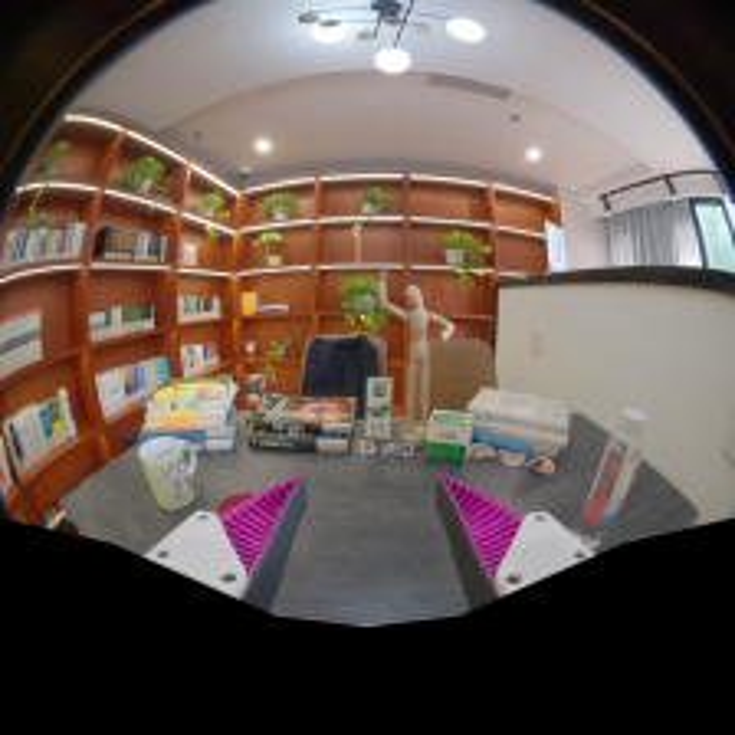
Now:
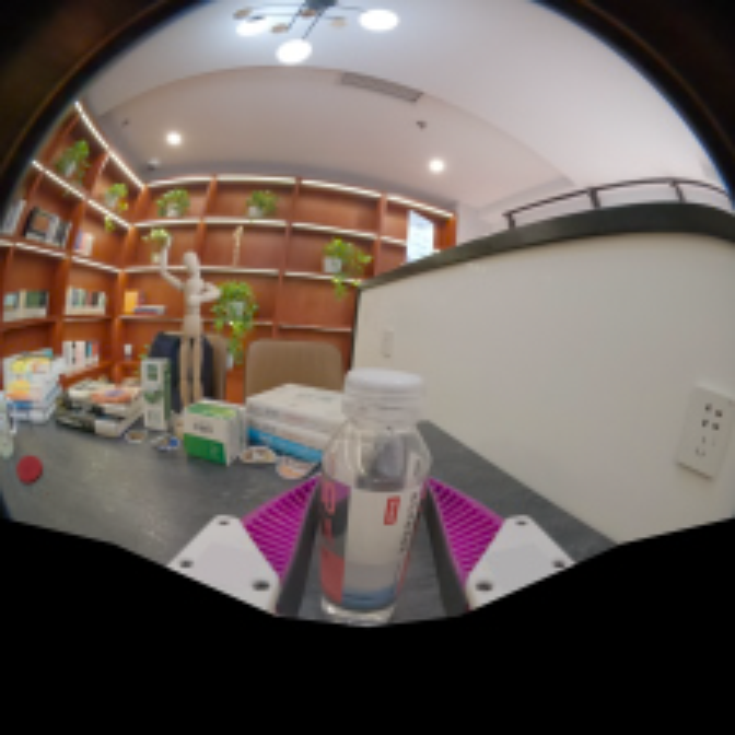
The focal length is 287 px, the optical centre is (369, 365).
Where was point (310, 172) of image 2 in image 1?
[415, 166]
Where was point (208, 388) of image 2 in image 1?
hidden
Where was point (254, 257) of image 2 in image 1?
[375, 253]
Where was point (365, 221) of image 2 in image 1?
[476, 210]
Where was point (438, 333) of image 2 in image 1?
[587, 338]
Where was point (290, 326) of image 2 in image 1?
hidden
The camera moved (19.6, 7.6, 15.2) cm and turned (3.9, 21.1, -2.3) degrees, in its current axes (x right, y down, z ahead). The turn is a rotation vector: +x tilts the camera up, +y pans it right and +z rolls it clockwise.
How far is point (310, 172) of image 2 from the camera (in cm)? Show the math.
Match in image 1: (415, 166)
Lens distortion: too large to triangulate
Estimated depth ≈ 207.2 cm
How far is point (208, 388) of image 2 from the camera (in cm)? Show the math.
Match in image 1: hidden, so can't triangulate
Estimated depth ≈ 97.1 cm
